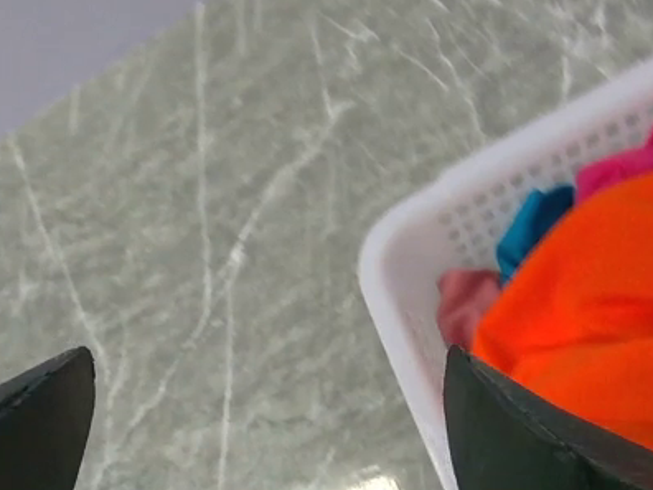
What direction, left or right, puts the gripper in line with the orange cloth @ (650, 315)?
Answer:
right
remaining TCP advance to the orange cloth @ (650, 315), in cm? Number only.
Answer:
7.5
